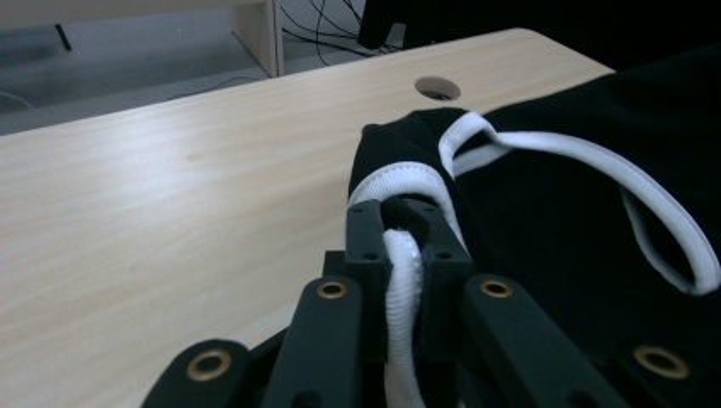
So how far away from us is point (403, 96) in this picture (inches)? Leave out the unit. 15.0
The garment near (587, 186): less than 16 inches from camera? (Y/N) Y
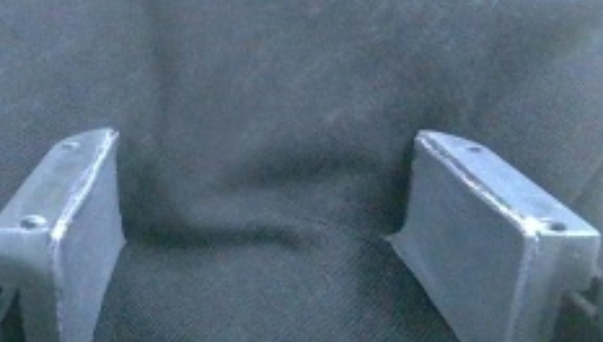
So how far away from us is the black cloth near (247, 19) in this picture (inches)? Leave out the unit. 5.7
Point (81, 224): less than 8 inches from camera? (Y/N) Y
